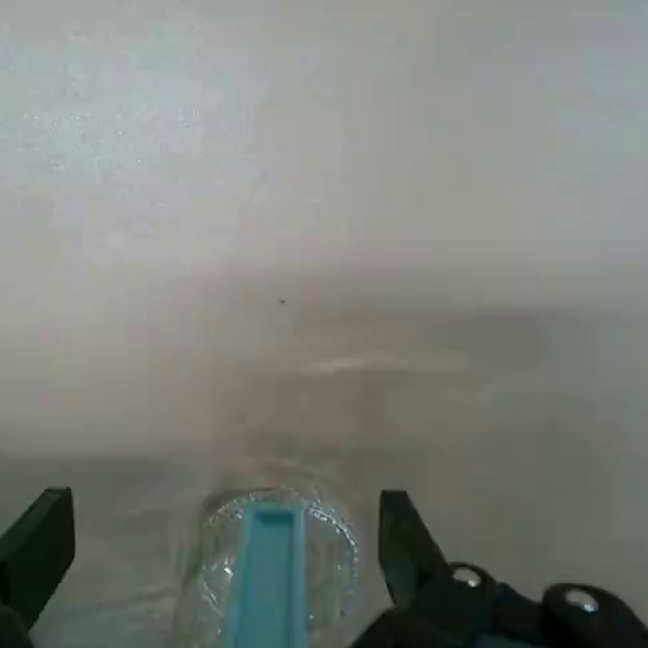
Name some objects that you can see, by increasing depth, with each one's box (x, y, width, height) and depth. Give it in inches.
blue plastic stick: [223, 504, 85, 144]; 5.7 in
clear plastic cup: [173, 475, 189, 173]; 9.6 in

